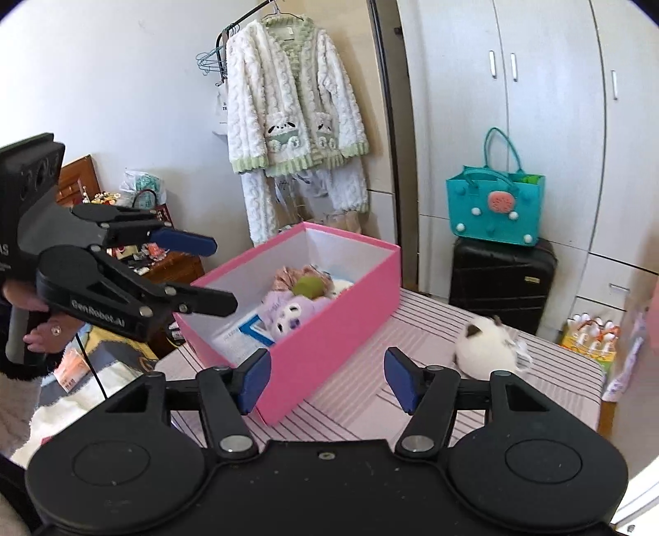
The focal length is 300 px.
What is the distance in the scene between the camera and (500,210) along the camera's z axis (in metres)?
0.779

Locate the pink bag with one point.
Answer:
[653, 318]

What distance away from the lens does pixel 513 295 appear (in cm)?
84.9

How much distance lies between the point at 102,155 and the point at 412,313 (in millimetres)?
1452

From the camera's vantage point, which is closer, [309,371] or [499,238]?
[309,371]

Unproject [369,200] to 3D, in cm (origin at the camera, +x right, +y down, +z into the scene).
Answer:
(20.1, -40.5, 141.5)

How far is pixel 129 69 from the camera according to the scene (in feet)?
3.112

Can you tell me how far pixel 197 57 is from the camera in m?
1.022

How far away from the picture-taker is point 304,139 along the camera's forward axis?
103.8 cm

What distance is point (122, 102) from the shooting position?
39.44 inches

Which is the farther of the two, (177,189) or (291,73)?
(177,189)

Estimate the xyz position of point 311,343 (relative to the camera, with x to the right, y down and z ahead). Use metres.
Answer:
(-0.017, 0.064, 0.338)

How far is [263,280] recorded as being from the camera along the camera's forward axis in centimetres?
52.5

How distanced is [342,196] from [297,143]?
0.402m

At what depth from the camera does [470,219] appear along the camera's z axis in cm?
87.5

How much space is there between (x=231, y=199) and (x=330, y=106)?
2.621ft

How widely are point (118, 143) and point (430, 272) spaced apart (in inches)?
61.59
